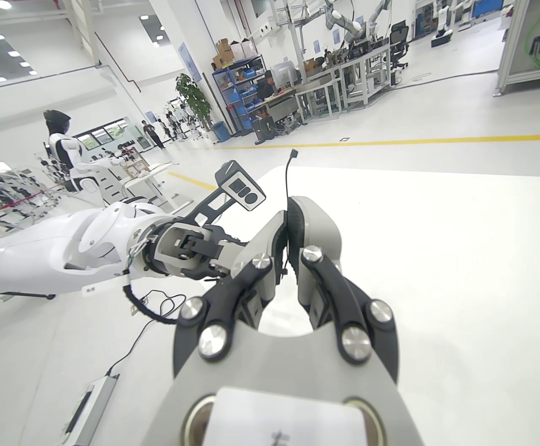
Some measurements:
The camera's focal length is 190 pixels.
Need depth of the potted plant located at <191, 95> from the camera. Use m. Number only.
4.47

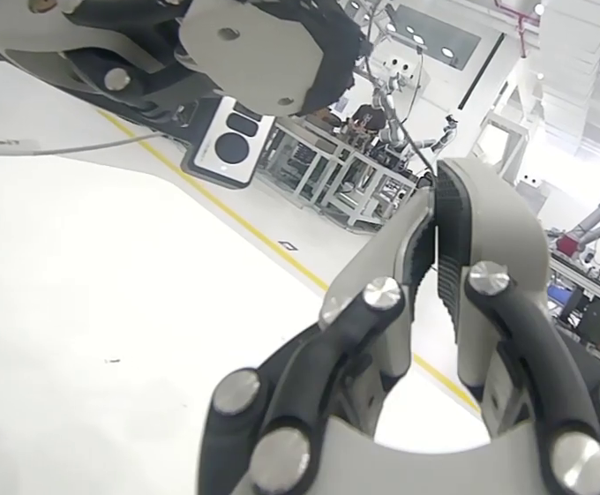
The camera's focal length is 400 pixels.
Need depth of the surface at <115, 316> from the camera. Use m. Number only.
0.53

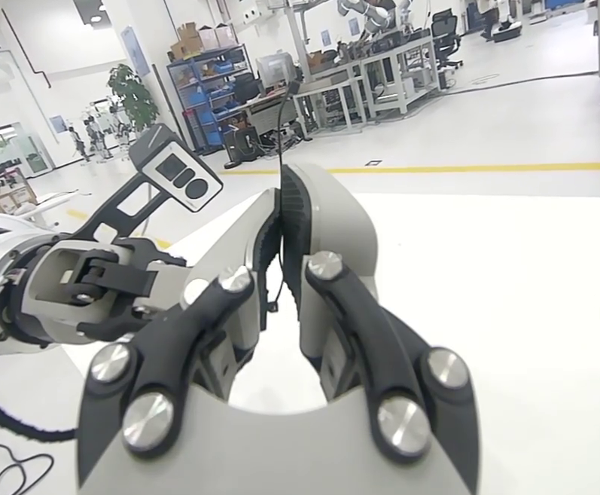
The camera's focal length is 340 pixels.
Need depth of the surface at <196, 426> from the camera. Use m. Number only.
0.07

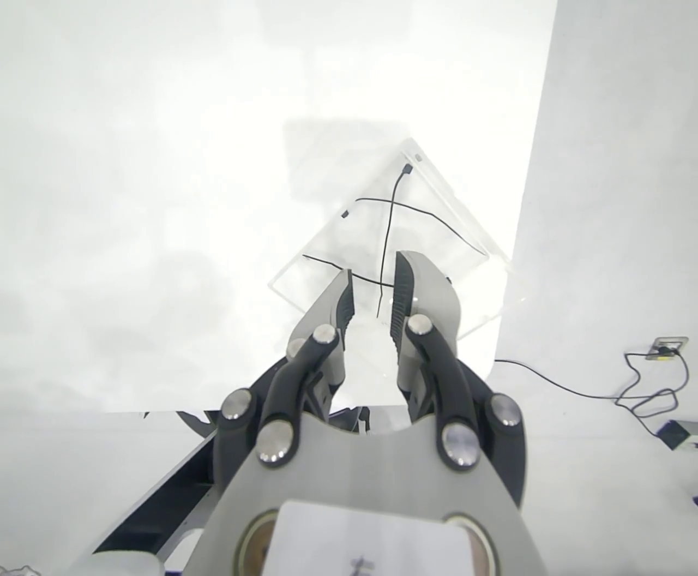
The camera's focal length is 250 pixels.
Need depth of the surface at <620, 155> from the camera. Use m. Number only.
0.78

